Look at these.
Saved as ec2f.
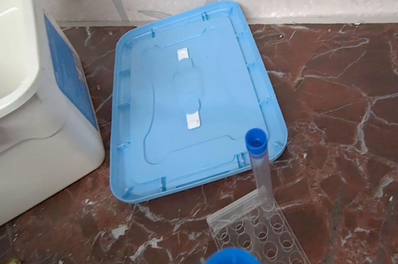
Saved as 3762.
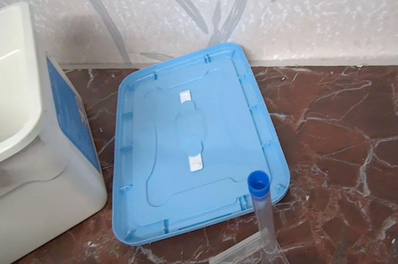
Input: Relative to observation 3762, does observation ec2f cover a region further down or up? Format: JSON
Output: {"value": "down"}
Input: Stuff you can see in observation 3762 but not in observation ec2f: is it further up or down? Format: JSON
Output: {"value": "up"}
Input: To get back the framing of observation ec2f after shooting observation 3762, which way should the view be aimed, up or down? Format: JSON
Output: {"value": "down"}
